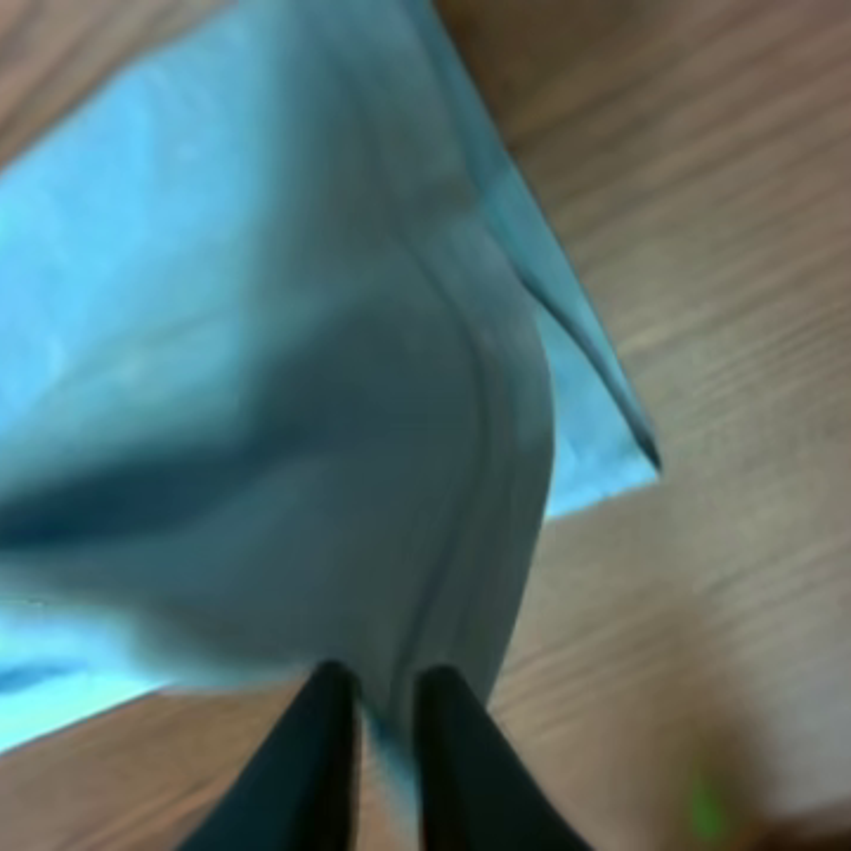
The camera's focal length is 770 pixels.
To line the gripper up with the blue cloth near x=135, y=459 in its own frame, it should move 7.4 cm to the left and 3.3 cm down.
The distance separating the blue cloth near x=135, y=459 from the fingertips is 15.2 cm.
